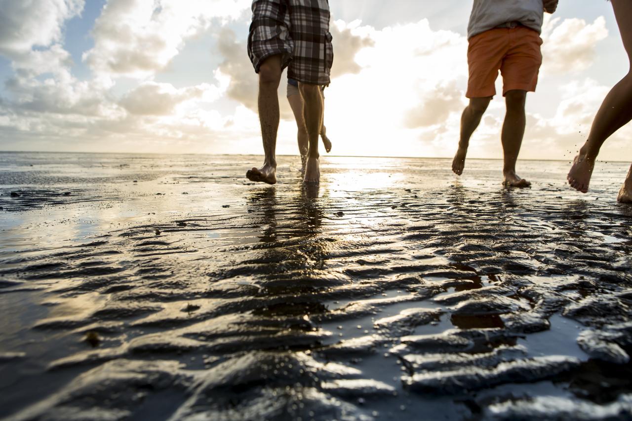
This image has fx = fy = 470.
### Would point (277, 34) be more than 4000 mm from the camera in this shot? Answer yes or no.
no

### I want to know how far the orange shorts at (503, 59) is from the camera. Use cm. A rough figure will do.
293

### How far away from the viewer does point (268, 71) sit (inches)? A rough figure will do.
99

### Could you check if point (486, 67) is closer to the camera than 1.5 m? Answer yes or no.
no

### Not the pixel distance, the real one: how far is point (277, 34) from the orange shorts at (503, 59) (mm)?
1436

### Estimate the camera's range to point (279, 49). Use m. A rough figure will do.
2.49

